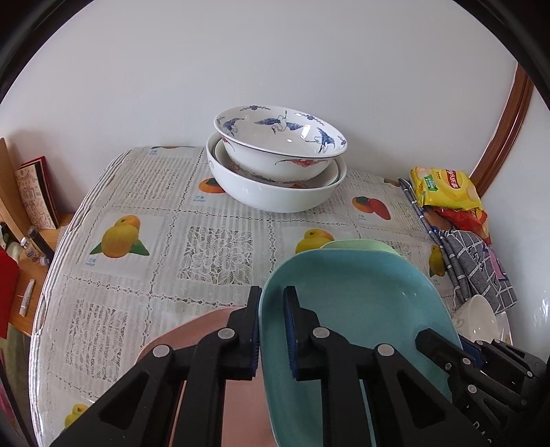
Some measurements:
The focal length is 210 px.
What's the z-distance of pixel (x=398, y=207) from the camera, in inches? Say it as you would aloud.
fourteen inches
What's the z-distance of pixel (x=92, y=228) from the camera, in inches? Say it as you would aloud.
eight inches
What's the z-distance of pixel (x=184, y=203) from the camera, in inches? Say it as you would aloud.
ten inches
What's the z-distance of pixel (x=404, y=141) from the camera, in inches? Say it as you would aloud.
fifteen inches
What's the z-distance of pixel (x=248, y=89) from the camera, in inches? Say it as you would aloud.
twelve inches
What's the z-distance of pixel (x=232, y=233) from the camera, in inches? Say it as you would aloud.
ten inches
